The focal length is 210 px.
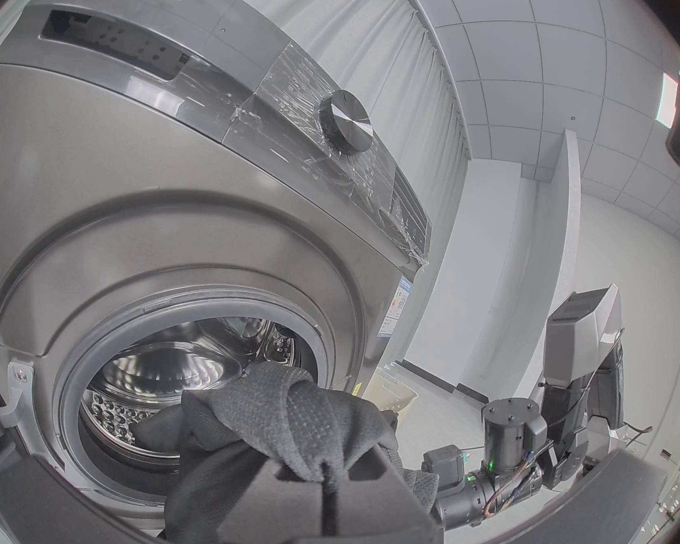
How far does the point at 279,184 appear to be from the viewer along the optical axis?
14.9 cm

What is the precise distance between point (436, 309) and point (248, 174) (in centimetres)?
254.8

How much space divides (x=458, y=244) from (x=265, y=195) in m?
2.675

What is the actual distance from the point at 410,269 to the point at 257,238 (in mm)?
282

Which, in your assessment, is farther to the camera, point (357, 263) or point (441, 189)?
point (441, 189)

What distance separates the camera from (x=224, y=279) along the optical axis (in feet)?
0.494

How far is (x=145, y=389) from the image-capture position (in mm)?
328

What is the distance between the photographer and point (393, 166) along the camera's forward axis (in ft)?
0.851

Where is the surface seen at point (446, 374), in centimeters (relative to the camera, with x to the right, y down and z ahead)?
(122.4, 113.4, 212.8)

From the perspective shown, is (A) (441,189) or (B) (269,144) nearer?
(B) (269,144)

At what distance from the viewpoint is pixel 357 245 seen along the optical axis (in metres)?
0.237

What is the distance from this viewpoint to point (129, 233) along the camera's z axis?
0.091 metres

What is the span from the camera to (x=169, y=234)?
4.40 inches

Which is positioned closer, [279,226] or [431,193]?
[279,226]

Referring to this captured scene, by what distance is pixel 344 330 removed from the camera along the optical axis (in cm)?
28.0

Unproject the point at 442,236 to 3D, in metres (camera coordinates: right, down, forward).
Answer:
(1.130, -0.401, 2.239)

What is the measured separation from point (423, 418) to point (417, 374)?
1.068 metres
